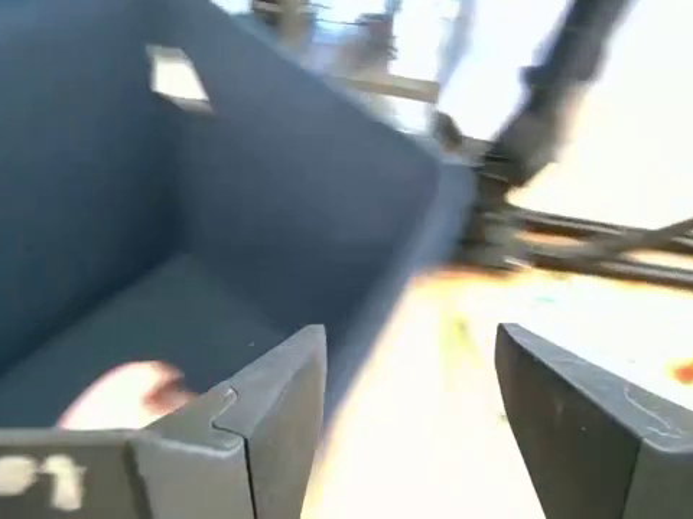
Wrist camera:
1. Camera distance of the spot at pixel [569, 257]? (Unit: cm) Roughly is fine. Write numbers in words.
Fifty-one centimetres.
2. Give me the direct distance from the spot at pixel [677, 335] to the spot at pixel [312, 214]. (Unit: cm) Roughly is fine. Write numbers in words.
Forty-two centimetres.
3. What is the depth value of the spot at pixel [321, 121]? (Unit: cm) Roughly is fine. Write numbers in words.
Twenty-nine centimetres.
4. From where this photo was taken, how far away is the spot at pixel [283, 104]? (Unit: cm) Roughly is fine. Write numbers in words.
Thirty centimetres.
